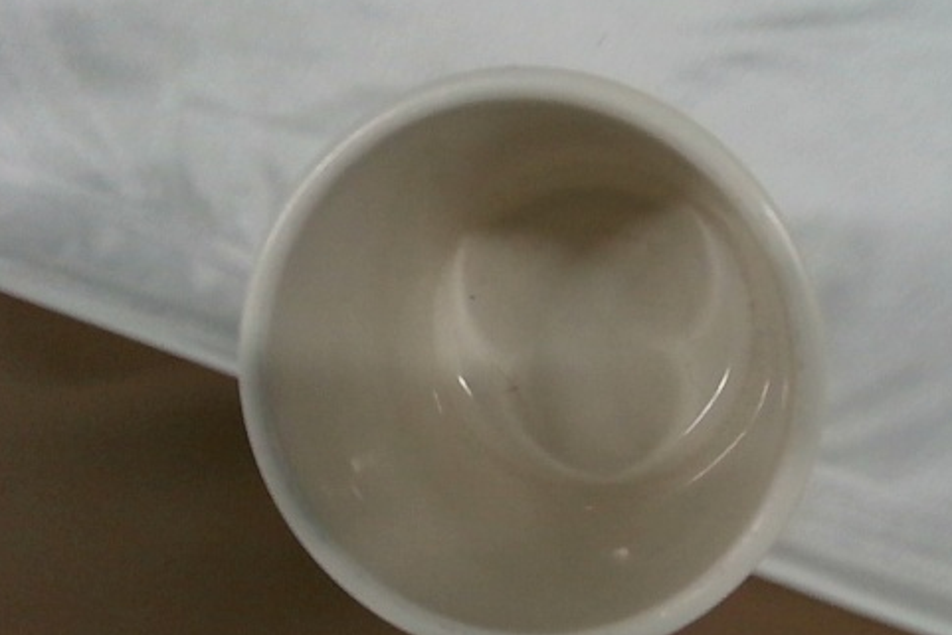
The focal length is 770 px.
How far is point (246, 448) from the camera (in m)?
0.326
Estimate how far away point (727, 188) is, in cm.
11.9
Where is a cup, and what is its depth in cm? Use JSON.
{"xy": [533, 335], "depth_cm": 18.6}
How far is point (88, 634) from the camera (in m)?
0.344
